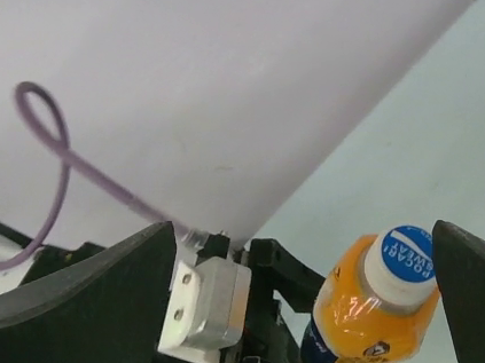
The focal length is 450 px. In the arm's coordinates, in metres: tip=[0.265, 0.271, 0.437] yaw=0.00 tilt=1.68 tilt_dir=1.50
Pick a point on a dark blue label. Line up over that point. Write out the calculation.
Dark blue label: pixel (408, 243)
Going straight down, the gripper lands at: (393, 312)
Offset right in the picture ≈ 0.017 m
Offset up in the picture ≈ 0.021 m
Picture right, in the arm's axes = (cos(yaw), sin(yaw)) = (cos(0.00), sin(0.00)) = (1.000, 0.000)
Picture up, in the arm's axes = (-sin(yaw), cos(yaw)) = (0.000, 1.000)
Move = offset right × picture right + offset up × picture up = 0.017 × (1.000, 0.000) + 0.021 × (0.000, 1.000) = (0.017, 0.021) m
Goal = tip + move = (0.265, 0.271) + (0.017, 0.021) = (0.282, 0.292) m
Length of the move = √(0.017² + 0.021²) = 0.027 m
Already lined up (within 0.02 m)? 0.027 ≥ 0.02, so no
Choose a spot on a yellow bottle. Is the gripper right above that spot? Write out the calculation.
Yellow bottle: pixel (377, 298)
Going straight down, the gripper lands at: (393, 312)
Offset right in the picture ≈ -0.005 m
Offset up in the picture ≈ 0.008 m
Picture right, in the arm's axes = (cos(yaw), sin(yaw)) = (cos(0.00), sin(0.00)) = (1.000, 0.000)
Picture up, in the arm's axes = (-sin(yaw), cos(yaw)) = (0.000, 1.000)
Move = offset right × picture right + offset up × picture up = -0.005 × (1.000, 0.000) + 0.008 × (0.000, 1.000) = (-0.005, 0.008) m
Goal = tip + move = (0.265, 0.271) + (-0.005, 0.008) = (0.260, 0.279) m
Length of the move = √((-0.005)² + 0.008²) = 0.009 m
Lined up (within 0.02 m)? 0.009 < 0.02, so yes
